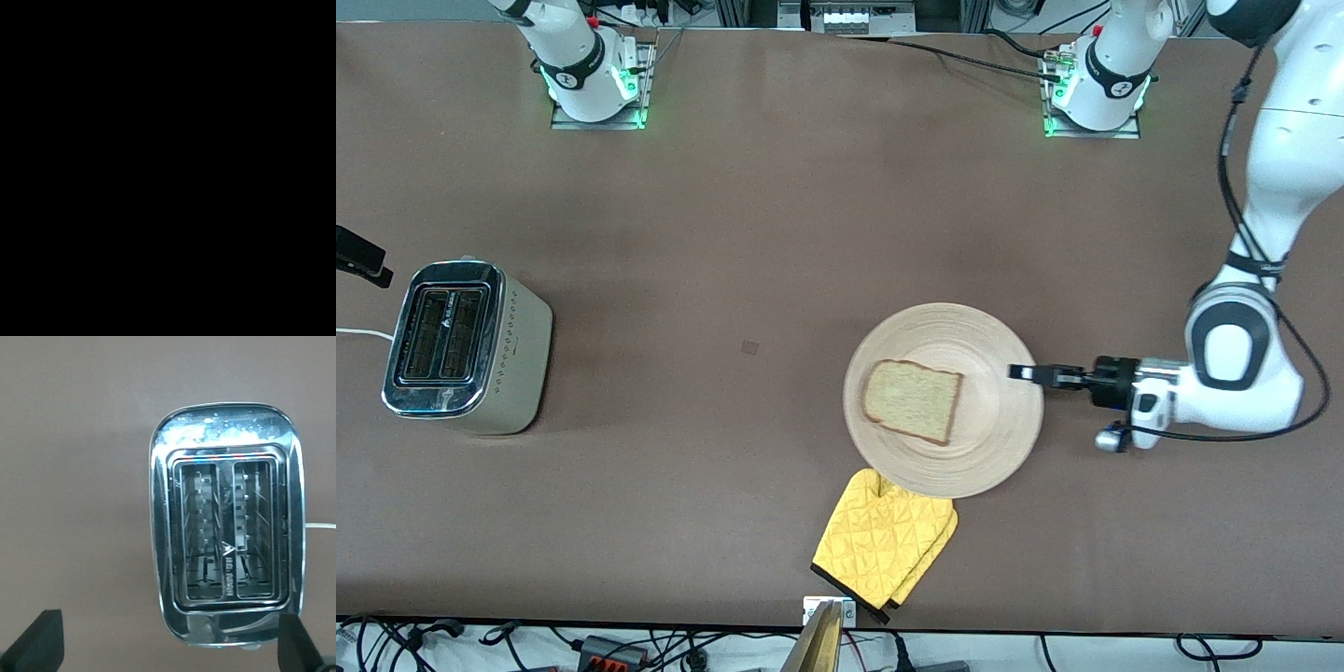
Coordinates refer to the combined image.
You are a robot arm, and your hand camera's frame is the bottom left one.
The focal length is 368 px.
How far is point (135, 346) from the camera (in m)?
0.526
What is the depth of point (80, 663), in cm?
57.1
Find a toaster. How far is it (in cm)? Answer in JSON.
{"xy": [224, 529], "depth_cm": 36.9}
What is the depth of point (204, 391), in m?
0.531
